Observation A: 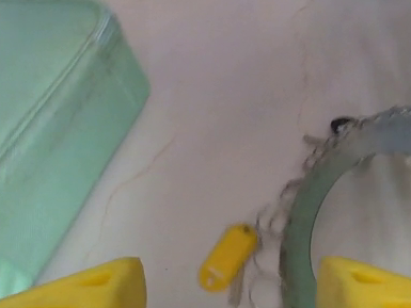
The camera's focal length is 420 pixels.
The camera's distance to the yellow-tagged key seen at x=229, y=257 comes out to 263 millimeters.
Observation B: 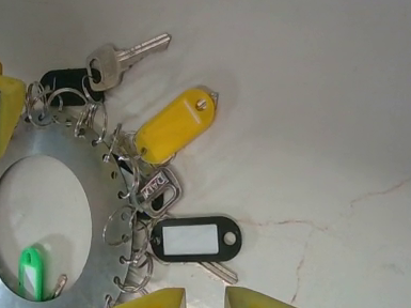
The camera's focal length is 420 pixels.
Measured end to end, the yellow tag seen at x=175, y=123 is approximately 51 millimeters.
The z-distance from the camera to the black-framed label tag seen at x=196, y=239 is 209 millimeters.
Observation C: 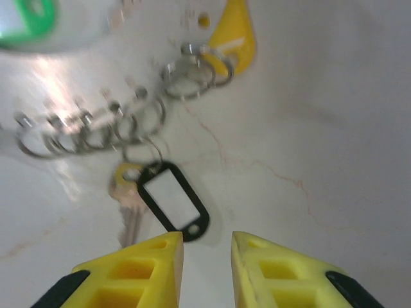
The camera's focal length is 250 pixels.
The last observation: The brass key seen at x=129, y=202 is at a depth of 121 millimeters.
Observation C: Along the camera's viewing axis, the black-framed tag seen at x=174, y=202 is 125 millimeters out.
